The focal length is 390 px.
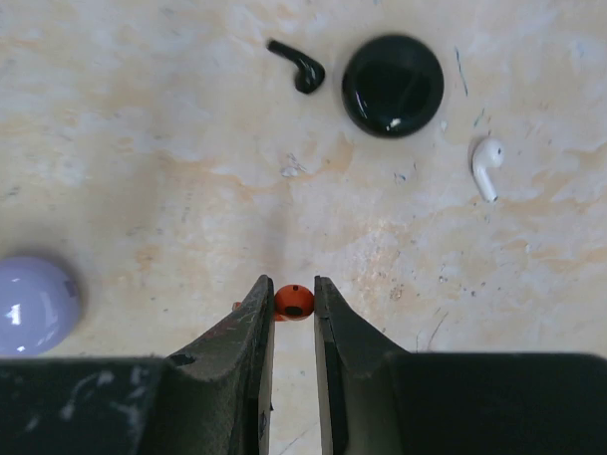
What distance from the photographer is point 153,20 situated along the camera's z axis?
188 mm

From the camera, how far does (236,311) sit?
0.346 ft

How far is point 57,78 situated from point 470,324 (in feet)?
0.821

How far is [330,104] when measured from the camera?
198mm

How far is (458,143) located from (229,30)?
0.130m

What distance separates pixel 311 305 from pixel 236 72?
4.84 inches

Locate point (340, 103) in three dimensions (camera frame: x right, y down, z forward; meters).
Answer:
(0.019, -0.063, 0.199)

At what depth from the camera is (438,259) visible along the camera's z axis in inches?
8.36

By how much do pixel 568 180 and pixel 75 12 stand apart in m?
0.267

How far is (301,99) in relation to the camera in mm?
197

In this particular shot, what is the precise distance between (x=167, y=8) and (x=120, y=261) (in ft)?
0.418

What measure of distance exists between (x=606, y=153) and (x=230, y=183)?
0.674 feet

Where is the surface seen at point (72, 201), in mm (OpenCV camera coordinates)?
(-116, -13, 196)

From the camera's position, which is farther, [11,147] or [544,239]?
[544,239]

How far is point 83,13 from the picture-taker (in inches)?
7.33

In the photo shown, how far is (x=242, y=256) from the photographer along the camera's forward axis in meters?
0.205

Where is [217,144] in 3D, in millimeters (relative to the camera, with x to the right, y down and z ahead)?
(-43, -42, 197)

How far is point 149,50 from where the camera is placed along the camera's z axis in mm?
190

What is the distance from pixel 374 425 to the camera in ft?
0.154
